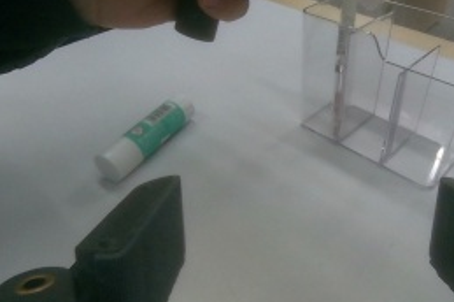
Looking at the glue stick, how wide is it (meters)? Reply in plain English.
I'd say 0.026m.
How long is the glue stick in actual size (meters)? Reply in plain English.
It comes to about 0.093m.
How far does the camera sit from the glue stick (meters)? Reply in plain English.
The glue stick sits about 0.300m away.
